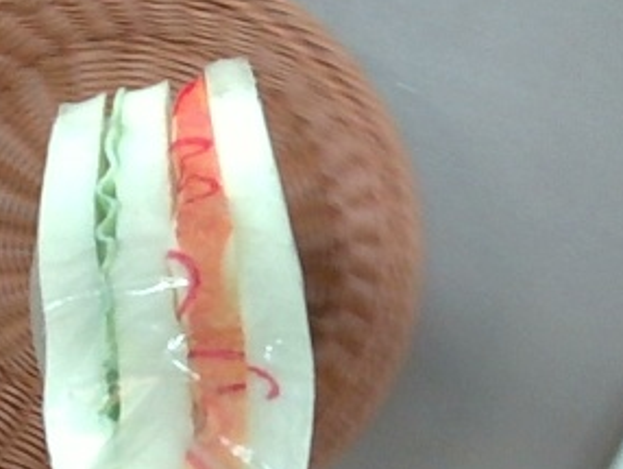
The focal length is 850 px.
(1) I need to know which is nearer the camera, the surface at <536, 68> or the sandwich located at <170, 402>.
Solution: the sandwich located at <170, 402>
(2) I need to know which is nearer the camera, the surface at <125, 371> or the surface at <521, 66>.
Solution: the surface at <125, 371>
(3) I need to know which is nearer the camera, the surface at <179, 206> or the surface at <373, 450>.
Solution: the surface at <179, 206>
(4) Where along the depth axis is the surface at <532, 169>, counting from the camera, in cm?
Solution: 46.0 centimeters
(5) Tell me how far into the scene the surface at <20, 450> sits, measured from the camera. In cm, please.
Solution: 44.5 centimeters
